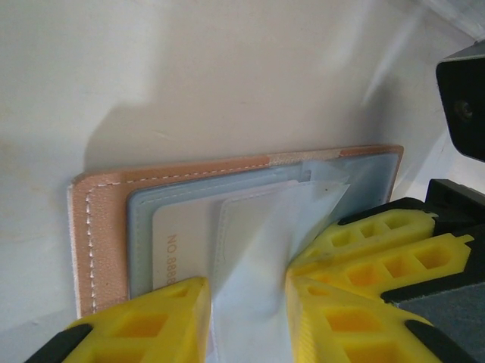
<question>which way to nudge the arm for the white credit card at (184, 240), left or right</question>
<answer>left</answer>
